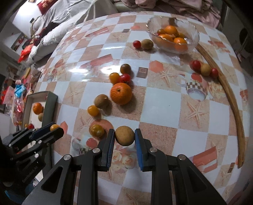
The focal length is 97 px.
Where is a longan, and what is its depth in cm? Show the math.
Pixel: (124, 138)
Endpoints: (124, 125), (124, 146)
Span in the image = 146 - 125 = 21 px
True span ≈ 2.5 cm
Distance from the camera = focal length · true span / span in the image = 97 · 2.5 / 21 = 11.5 cm
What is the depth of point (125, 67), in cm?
16.9
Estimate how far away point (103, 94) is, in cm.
17.0
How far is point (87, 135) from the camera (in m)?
0.176
